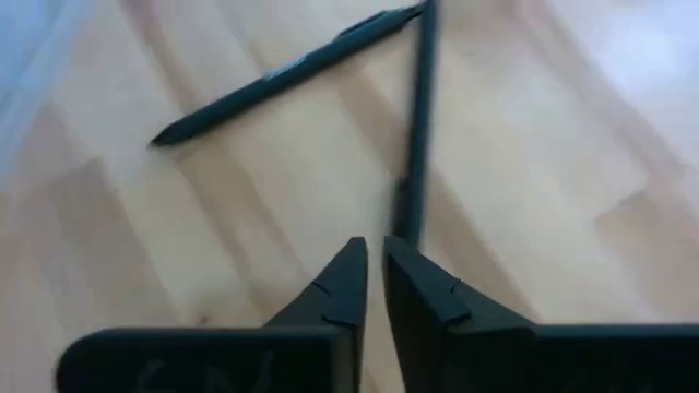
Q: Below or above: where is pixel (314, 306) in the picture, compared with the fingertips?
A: In the picture, pixel (314, 306) is below the fingertips.
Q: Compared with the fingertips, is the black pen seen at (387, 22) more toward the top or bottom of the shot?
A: The black pen seen at (387, 22) is nearer the top of the shot than the fingertips.
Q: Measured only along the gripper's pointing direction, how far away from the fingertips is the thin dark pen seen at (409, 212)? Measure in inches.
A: Around 1.8 in forward.
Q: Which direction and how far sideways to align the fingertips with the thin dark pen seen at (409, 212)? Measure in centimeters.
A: For the thin dark pen seen at (409, 212): 1.6 cm right.
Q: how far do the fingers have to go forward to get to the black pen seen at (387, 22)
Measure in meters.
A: About 0.101 m along the axis.
